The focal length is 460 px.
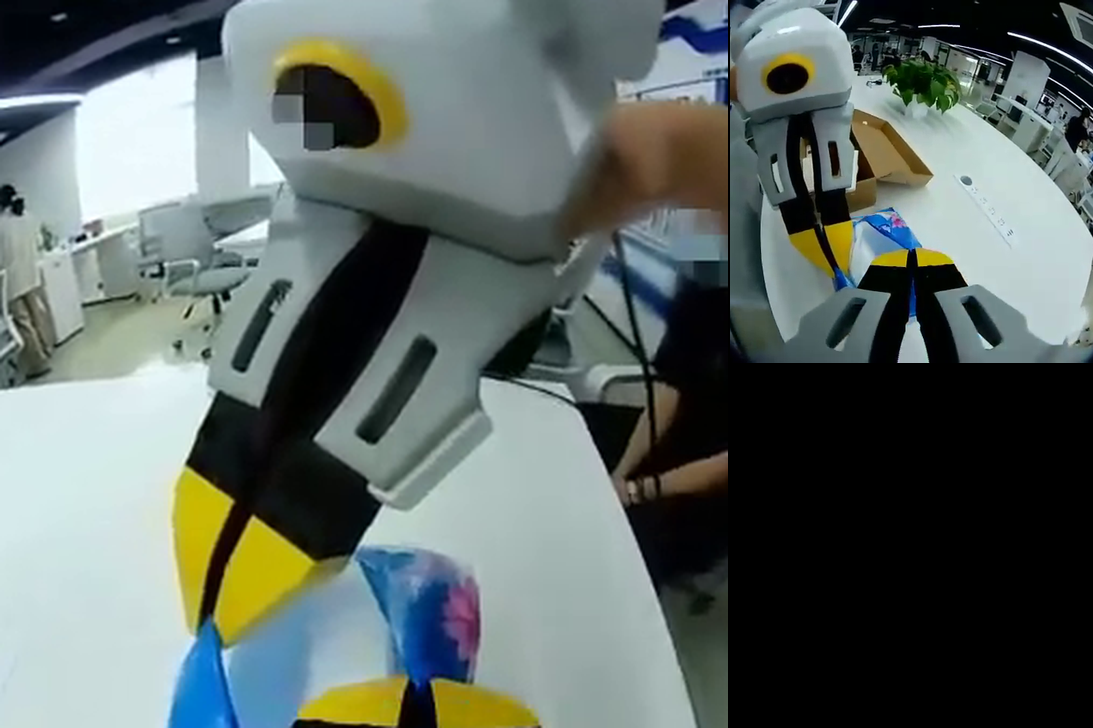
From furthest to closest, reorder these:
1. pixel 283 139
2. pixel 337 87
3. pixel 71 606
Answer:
1. pixel 71 606
2. pixel 283 139
3. pixel 337 87

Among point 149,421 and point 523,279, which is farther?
point 149,421

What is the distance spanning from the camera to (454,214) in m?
0.088

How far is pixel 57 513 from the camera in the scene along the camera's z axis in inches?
16.59

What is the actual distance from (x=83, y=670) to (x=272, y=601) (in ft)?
1.040

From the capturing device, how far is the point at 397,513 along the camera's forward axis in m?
0.405

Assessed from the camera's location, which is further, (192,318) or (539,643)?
(192,318)

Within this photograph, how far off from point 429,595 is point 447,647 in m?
0.016

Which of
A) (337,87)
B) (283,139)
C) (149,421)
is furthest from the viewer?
(149,421)

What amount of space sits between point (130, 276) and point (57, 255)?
0.886 metres

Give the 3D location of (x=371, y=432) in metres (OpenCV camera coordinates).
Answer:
(0.002, 0.015, 0.099)

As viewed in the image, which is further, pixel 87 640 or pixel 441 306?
pixel 87 640

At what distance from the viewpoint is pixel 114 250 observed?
371.7cm

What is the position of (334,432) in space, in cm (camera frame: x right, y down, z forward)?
(-0.6, 1.5, 9.9)

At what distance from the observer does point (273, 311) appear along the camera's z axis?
0.379 feet

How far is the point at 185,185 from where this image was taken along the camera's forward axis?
3.978 m

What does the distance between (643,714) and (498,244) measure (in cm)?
32.3

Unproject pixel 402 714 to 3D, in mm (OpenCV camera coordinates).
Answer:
(6, 72, 74)

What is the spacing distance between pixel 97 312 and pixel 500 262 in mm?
4592

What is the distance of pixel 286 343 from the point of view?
0.110m

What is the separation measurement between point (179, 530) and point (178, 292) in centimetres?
281.2

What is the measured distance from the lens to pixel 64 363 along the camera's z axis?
2918mm

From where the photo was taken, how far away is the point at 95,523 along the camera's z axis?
1.330 ft
